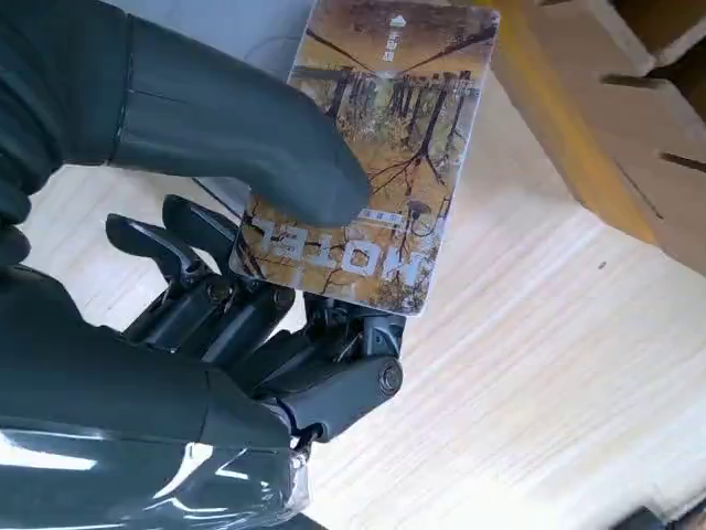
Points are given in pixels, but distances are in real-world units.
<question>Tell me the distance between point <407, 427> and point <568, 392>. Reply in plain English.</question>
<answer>The 3D distance between point <407, 427> and point <568, 392> comes to 9.7cm.</answer>
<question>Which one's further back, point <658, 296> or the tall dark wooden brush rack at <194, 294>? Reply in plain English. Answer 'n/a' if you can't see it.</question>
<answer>n/a</answer>
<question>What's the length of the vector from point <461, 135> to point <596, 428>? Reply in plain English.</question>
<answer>The distance of point <461, 135> from point <596, 428> is about 25.2cm.</answer>
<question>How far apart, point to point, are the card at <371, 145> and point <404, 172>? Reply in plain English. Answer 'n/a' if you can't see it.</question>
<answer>Measured point to point, the card at <371, 145> and point <404, 172> are 1.2cm apart.</answer>
